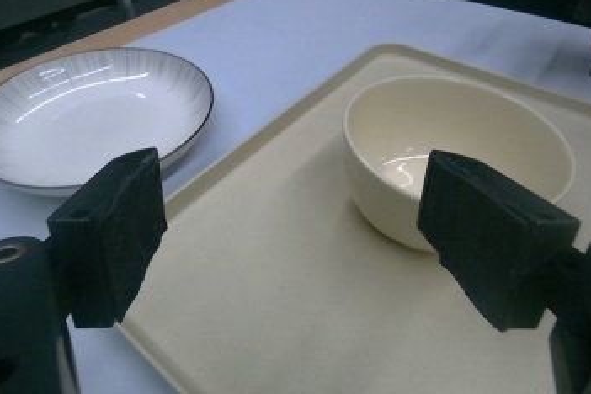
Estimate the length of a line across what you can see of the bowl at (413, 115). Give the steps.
Physical size ≈ 12.9 cm
Opposite edges: (348, 190), (537, 113)
Apparent size = sqrt((537 - 348)^2 + (190 - 113)^2) = 204 px
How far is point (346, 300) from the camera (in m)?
0.207
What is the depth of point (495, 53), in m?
0.408
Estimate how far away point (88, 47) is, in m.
0.454
